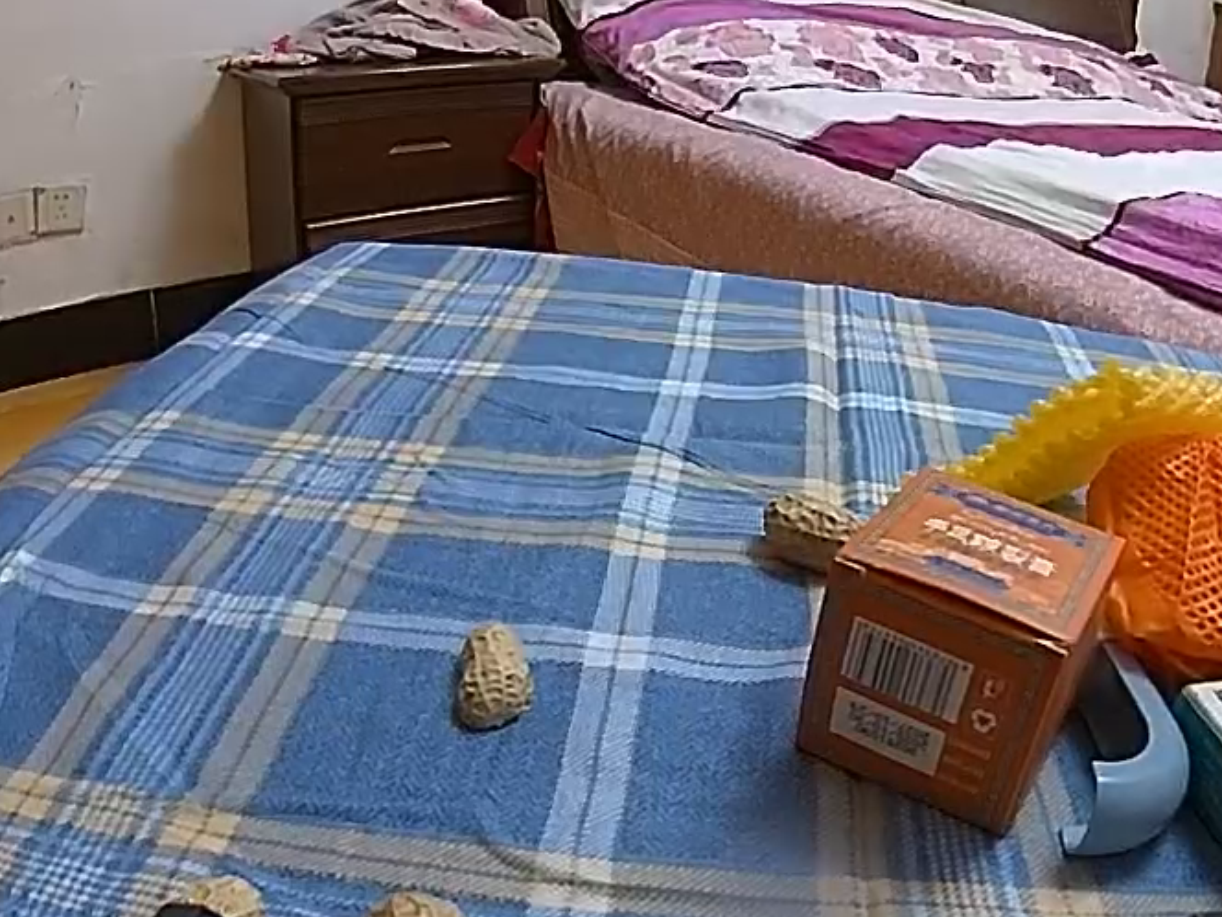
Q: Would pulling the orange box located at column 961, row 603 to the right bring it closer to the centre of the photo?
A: no
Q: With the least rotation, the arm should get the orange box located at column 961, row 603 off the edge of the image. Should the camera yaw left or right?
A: left
